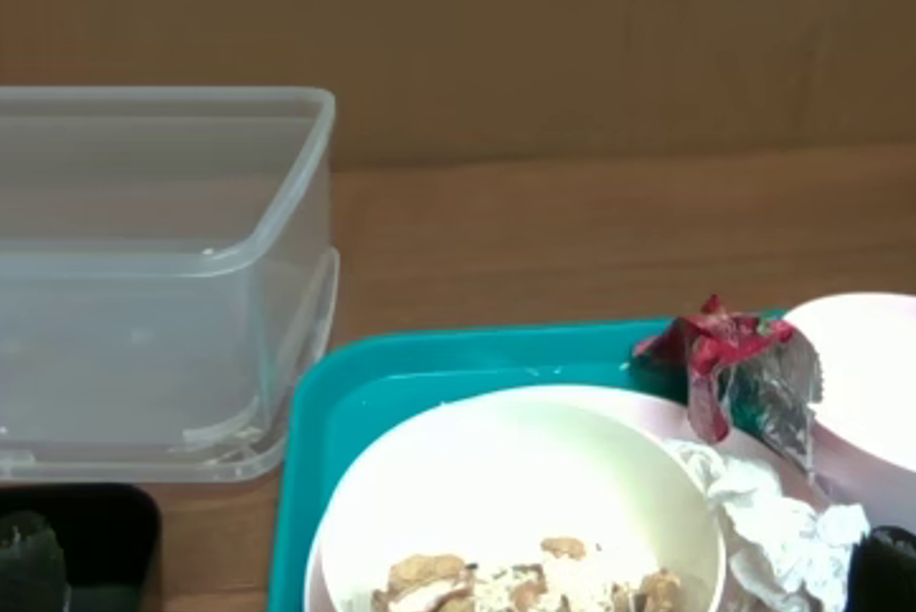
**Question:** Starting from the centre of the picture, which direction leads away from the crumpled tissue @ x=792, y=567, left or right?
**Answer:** Left

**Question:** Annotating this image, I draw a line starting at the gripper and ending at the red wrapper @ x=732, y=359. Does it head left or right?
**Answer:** Right

